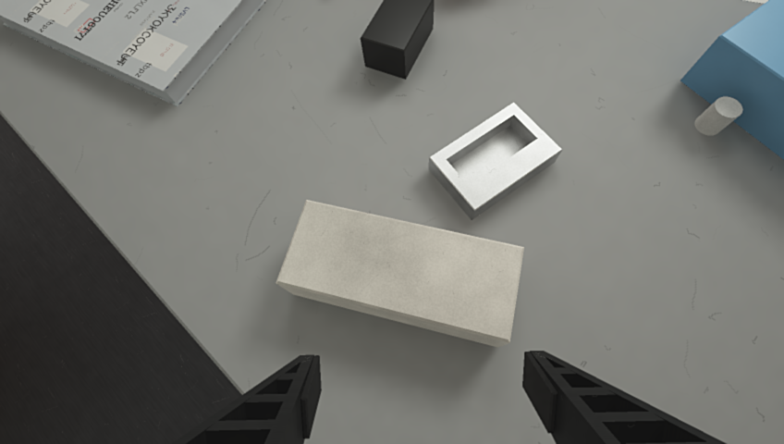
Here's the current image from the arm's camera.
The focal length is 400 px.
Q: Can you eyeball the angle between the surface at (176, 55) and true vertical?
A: about 90 deg
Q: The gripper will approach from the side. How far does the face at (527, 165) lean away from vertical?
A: about 89 deg
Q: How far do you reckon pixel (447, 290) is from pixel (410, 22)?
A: about 17.2 centimeters
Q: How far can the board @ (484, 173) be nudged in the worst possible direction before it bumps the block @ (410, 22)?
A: about 6.3 centimeters
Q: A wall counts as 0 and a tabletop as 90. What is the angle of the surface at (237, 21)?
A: about 1 deg
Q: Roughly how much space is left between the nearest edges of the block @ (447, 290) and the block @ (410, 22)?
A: about 11.0 centimeters
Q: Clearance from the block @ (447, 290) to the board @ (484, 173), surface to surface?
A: about 2.0 centimeters
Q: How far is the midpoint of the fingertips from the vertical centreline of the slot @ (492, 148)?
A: about 12.7 centimeters
